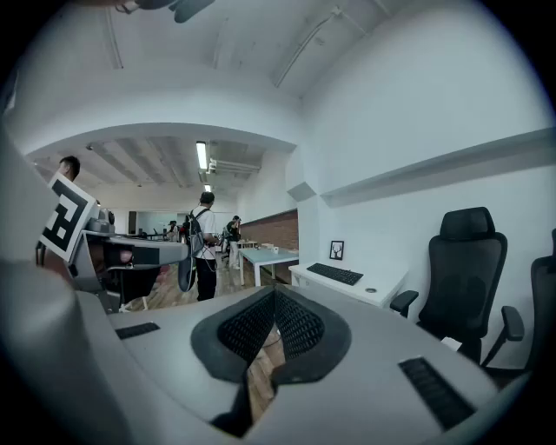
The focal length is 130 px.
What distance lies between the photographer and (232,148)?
2.887 meters

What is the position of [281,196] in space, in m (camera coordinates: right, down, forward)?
(0.059, -0.412, 2.347)

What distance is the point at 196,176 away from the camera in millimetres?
4539

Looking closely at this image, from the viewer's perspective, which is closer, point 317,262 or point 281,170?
point 317,262

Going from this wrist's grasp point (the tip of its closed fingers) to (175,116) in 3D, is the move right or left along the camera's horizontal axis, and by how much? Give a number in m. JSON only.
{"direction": "left", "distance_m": 1.021}

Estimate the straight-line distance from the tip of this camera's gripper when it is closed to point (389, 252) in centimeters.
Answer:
121.7

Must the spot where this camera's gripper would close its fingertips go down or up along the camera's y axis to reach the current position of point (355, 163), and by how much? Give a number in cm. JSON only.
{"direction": "up", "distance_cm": 54.1}

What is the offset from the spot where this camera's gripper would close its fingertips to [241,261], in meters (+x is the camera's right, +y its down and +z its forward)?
(-0.712, 0.762, 2.360)

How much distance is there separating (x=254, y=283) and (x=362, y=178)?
8.357ft

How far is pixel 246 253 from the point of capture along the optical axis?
2031 millimetres

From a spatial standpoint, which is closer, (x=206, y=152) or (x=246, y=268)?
(x=206, y=152)

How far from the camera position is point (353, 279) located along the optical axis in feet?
2.298

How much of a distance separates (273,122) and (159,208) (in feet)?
20.332

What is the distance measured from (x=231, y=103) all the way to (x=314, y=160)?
117.5 centimetres

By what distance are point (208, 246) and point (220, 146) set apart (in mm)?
2516

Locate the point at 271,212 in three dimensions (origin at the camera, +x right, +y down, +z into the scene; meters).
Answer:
(-0.130, -0.148, 2.701)

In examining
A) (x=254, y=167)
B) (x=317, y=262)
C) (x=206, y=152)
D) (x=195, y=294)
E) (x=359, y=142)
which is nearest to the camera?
(x=359, y=142)

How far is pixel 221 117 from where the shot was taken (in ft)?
3.656

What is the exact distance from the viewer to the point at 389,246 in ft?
2.869

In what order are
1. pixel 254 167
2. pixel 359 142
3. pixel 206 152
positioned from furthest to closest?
pixel 254 167
pixel 206 152
pixel 359 142

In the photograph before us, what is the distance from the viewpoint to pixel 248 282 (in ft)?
8.363

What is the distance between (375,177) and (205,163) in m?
3.573

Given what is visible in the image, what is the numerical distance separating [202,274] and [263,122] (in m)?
1.916

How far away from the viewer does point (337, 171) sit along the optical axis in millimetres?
1186

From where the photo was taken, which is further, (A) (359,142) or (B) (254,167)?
(B) (254,167)

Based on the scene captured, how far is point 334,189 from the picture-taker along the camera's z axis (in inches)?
48.29

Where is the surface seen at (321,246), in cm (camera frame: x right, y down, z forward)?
(46.8, 29.0, 137.0)
